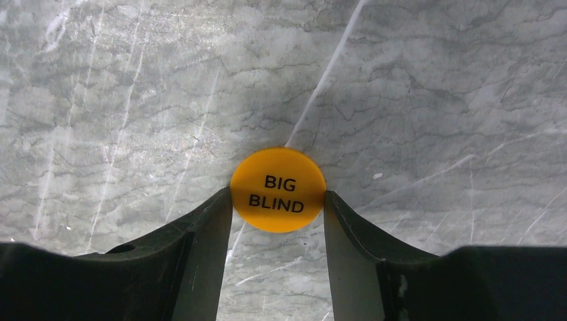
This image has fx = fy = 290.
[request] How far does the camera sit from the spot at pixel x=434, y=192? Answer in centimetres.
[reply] 15.1
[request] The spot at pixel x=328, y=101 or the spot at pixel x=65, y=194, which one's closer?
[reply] spot at pixel x=328, y=101
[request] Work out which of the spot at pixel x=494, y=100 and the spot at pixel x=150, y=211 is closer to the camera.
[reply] spot at pixel x=494, y=100
